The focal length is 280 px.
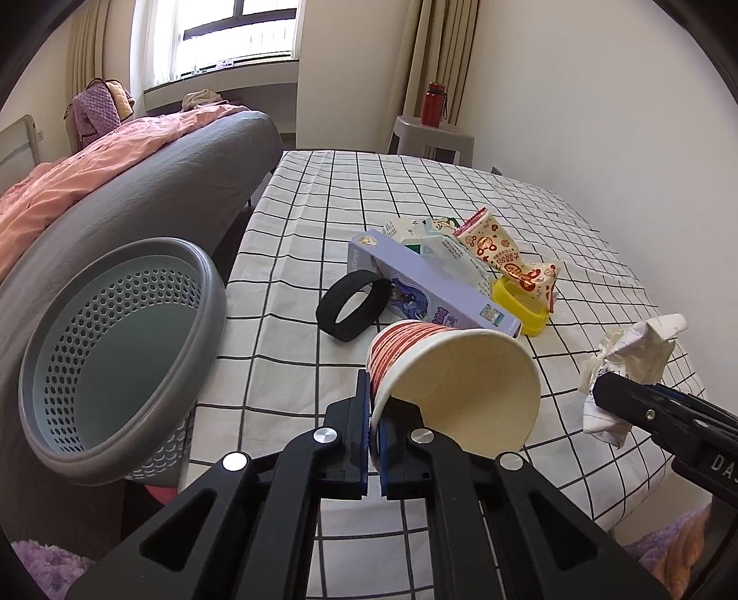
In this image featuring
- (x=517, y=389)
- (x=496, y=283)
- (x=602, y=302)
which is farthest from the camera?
(x=602, y=302)

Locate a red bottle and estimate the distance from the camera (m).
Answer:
(432, 104), 0.834 m

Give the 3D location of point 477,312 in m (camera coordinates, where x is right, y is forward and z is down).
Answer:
(0.075, 0.188, -0.002)

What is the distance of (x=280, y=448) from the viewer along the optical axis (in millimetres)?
150

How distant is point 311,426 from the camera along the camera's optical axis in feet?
0.535

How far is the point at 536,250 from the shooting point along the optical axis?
13.39 inches

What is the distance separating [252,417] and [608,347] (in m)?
0.213

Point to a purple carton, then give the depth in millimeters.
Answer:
[429, 286], 200 millimeters

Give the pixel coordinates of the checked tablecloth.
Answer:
[286, 351]

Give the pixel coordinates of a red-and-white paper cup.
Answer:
[452,383]

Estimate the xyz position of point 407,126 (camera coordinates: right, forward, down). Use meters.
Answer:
(0.131, 0.836, -0.663)

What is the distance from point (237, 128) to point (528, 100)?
43.71 inches

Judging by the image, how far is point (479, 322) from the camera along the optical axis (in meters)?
0.182

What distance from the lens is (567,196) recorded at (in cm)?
69.7

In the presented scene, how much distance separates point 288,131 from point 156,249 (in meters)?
2.325

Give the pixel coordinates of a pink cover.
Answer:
(92, 185)

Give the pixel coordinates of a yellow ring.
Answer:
(521,314)

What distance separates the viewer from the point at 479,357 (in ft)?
0.395

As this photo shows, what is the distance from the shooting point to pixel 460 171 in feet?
1.822

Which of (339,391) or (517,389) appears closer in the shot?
(517,389)

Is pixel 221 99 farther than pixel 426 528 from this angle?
Yes

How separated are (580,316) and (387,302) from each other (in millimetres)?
238

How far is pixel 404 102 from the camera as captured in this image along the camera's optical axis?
1391 millimetres
